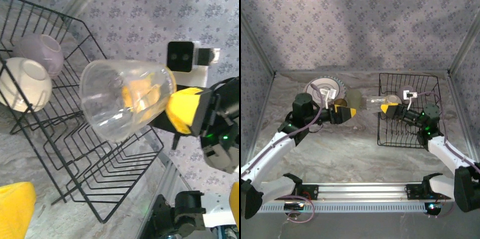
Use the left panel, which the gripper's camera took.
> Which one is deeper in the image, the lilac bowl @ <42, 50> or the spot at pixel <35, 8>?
Of the pair the spot at pixel <35, 8> and the lilac bowl @ <42, 50>, the one farther out is the spot at pixel <35, 8>.
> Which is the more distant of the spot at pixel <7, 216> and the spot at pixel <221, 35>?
Between the spot at pixel <7, 216> and the spot at pixel <221, 35>, the object deeper in the scene is the spot at pixel <221, 35>.
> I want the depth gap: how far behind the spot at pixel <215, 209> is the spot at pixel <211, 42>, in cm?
Relative to the camera, the spot at pixel <211, 42> is deeper than the spot at pixel <215, 209> by 20.2 centimetres.
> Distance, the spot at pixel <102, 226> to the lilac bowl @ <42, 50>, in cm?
Going straight from the spot at pixel <102, 226> to the lilac bowl @ <42, 50> covers 40.2 centimetres.
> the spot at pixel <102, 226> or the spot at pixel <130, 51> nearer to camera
Out of the spot at pixel <102, 226> and the spot at pixel <130, 51>, closest to the camera is the spot at pixel <102, 226>.
